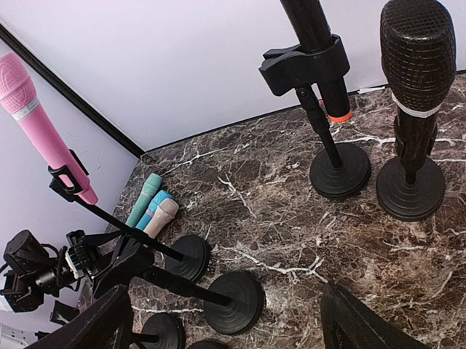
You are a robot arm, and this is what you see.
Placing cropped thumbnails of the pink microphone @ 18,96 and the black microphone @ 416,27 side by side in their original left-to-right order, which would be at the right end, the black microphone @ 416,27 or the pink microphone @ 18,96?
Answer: the black microphone
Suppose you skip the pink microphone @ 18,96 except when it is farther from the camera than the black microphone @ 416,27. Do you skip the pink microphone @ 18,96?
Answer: no
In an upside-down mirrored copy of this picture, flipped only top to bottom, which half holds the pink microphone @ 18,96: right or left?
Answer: left
